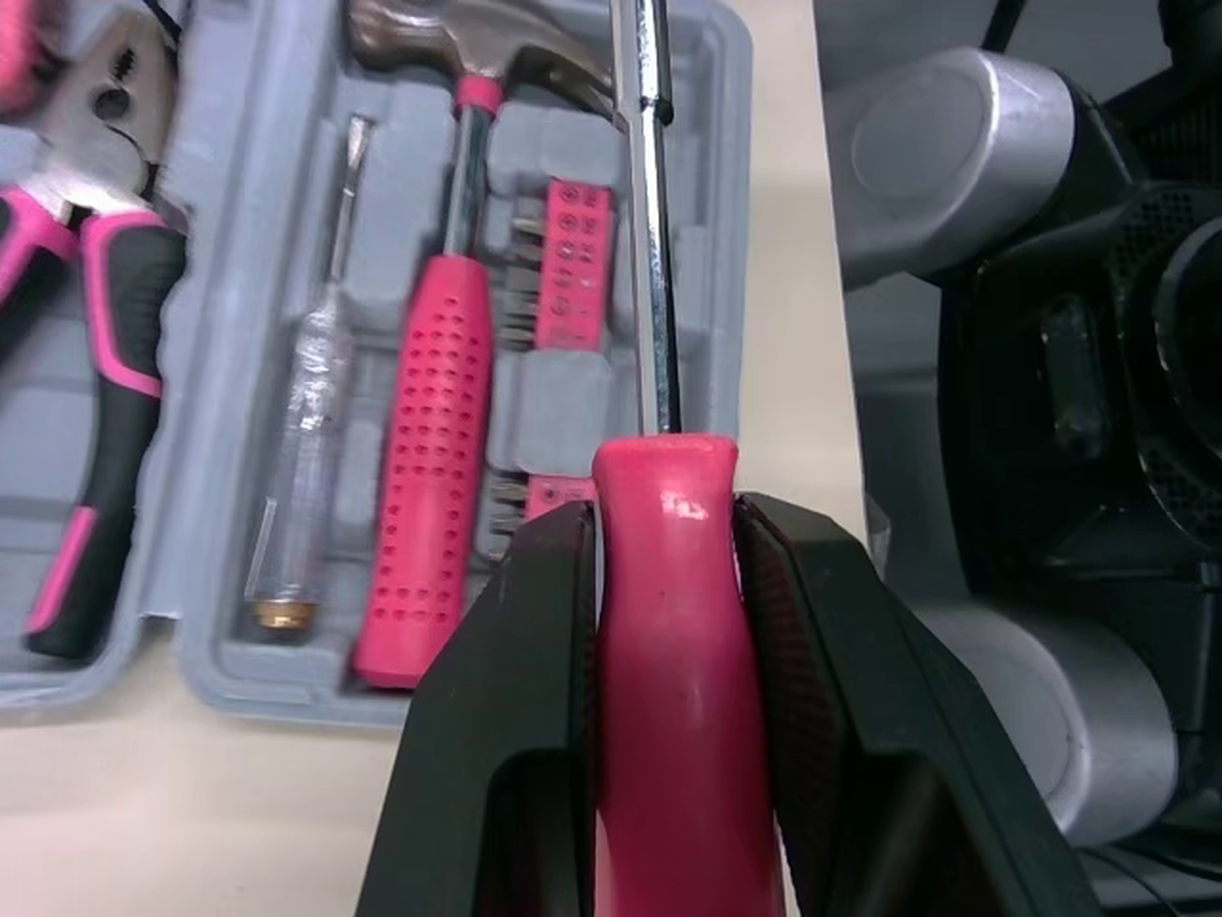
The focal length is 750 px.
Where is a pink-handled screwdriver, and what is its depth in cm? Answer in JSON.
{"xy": [663, 650], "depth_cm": 8.0}
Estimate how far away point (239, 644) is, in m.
0.157
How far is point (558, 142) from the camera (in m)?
0.194
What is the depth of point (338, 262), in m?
0.180
